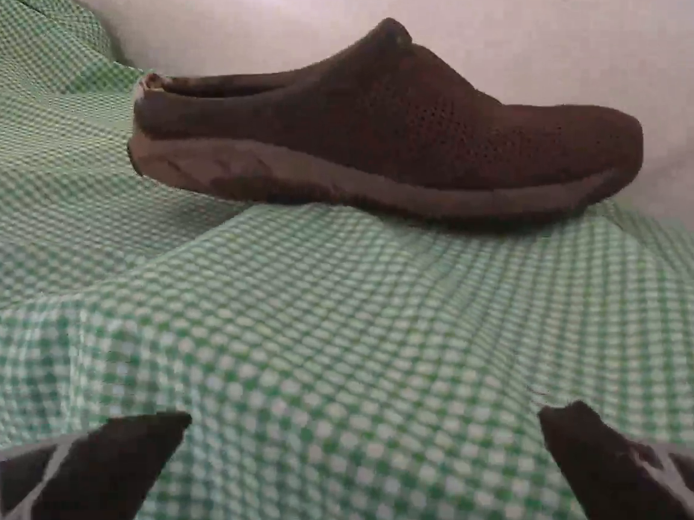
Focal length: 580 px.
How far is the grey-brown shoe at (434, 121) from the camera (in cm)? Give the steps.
Real size ≈ 24.4 cm
Opposite edges: (139, 91), (641, 143)
Size in pixels = √((641 - 139)² + (143 - 91)²) = 505 px
Distance = focal length × real size / size in pixels = 580 × 24.4 / 505 = 28.0 cm
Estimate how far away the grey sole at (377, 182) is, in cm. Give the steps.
Real size ≈ 22.7 cm
Opposite edges: (132, 163), (598, 200)
Size in pixels = √((598 - 132)² + (200 - 163)²) = 467 px
Distance = focal length × real size / size in pixels = 580 × 22.7 / 467 = 28.2 cm
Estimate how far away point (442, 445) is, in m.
0.138
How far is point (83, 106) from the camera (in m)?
0.465
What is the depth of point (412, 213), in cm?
26.7
